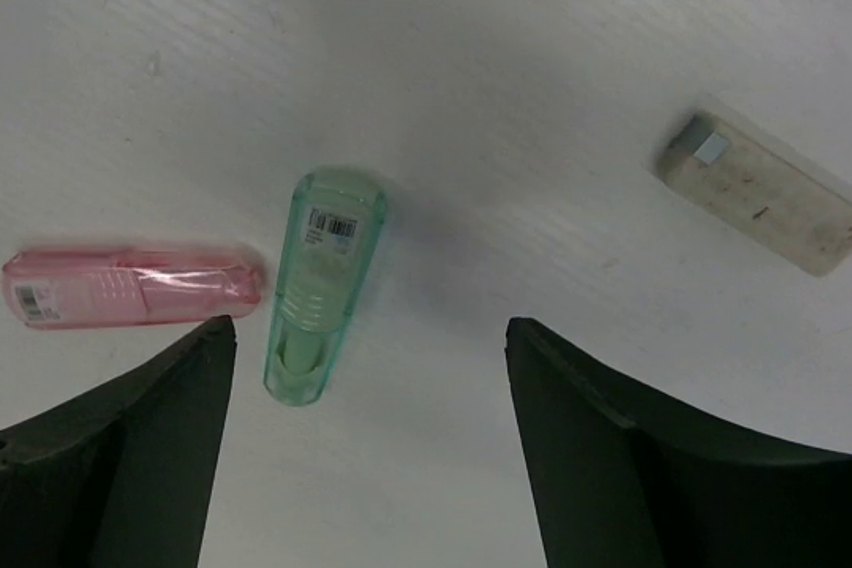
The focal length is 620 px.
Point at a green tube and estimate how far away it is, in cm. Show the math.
Location: (323, 284)
Edge pixels: (277, 278), (357, 294)
Size in pixels = sqrt((357 - 277)^2 + (294 - 278)^2) = 82 px
True size ≈ 2.6 cm
Depth = focal length * true size / size in pixels = 620 * 2.6 / 82 = 19.7 cm
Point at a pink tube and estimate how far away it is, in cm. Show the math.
Location: (130, 288)
Edge pixels: (2, 288), (266, 285)
Size in pixels = sqrt((266 - 2)^2 + (288 - 285)^2) = 264 px
True size ≈ 8.5 cm
Depth = focal length * true size / size in pixels = 620 * 8.5 / 264 = 20.0 cm
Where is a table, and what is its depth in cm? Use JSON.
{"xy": [528, 27], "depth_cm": 15.7}
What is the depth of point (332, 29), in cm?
16.2
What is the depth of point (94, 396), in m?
0.097
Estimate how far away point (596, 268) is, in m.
0.186
